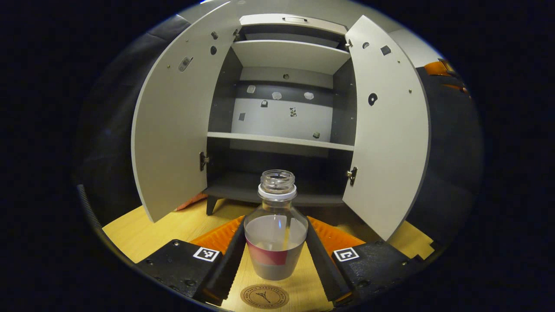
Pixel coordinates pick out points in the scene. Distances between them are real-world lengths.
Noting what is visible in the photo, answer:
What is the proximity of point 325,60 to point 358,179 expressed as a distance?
57.7 centimetres

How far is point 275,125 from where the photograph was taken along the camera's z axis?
2.080 feet

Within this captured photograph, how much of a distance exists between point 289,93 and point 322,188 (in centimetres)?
50.8

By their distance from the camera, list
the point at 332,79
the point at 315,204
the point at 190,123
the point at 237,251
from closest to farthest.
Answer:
the point at 237,251, the point at 190,123, the point at 315,204, the point at 332,79

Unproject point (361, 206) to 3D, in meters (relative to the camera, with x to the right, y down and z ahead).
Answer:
(0.214, 0.140, 0.284)

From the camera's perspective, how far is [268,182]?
92 mm

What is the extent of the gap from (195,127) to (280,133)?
1.324 feet

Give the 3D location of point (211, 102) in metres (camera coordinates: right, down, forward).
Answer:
(-0.215, -0.209, 0.387)

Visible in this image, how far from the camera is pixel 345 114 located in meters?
0.462

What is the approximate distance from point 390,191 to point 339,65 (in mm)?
623

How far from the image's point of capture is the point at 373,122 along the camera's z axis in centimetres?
27.8

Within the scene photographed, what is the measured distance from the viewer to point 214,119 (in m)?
0.440

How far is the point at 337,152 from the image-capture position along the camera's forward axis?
1.612 ft

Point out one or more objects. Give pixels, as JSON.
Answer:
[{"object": "round brown coaster", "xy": [265, 296]}]

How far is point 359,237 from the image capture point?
0.329m

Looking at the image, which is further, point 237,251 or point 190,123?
point 190,123

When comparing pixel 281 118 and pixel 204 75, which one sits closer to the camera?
pixel 204 75

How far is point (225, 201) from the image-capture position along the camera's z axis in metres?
0.518
